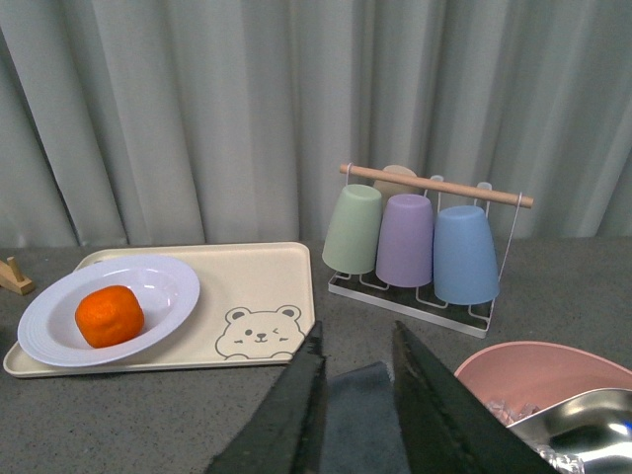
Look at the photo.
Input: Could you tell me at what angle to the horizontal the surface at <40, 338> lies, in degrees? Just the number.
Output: 9
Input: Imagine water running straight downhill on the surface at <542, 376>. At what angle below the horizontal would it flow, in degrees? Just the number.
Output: 77
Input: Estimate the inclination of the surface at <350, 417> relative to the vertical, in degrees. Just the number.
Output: 87
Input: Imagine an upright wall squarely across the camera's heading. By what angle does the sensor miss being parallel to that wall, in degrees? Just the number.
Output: 29
